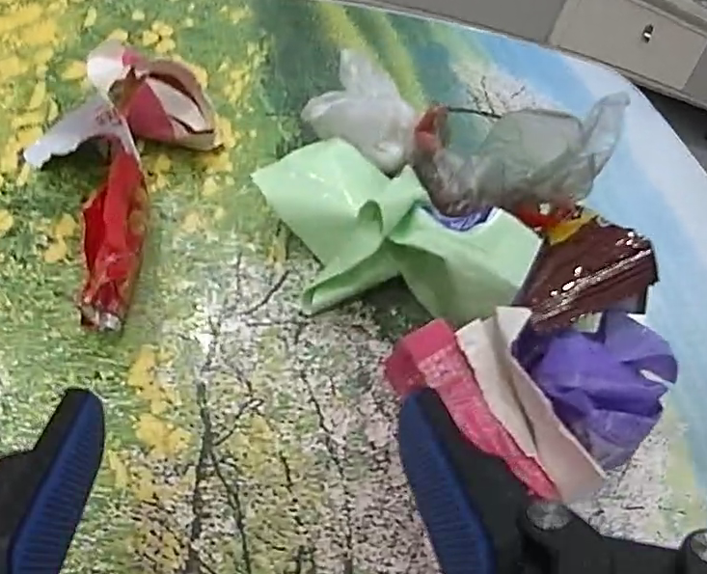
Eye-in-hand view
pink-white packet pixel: (472, 397)
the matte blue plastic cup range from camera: Not in view.
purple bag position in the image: (608, 380)
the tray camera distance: No tray visible.
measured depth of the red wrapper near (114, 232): 168 millimetres.
